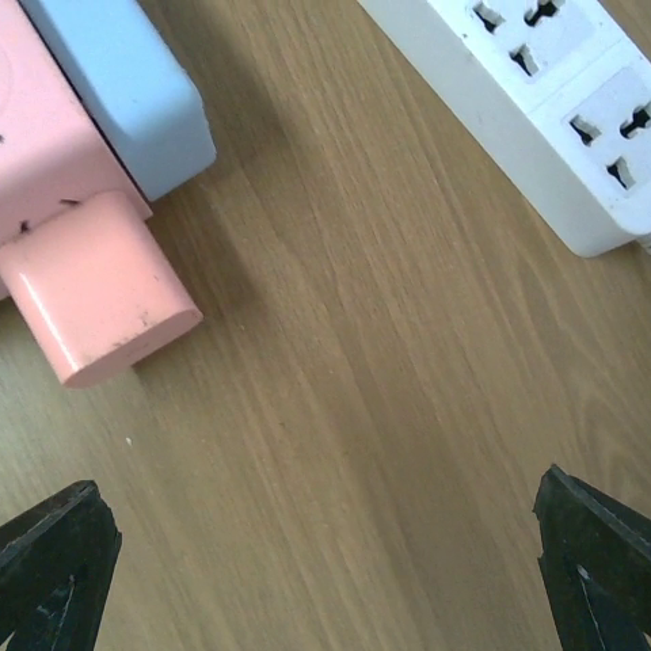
How much up-down offset separates the white power strip at (545, 80) from the TCP's approach line in the tool frame (m)? 0.068 up
How far in front of the tool tip does the white power strip at (545, 80) sit along the tool axis, ignoring sideways offset (m)? Just the number. 0.121
To get my fingers lined up with the white power strip at (545, 80), which way and how far do I move sideways (m)? 0.073 to the right
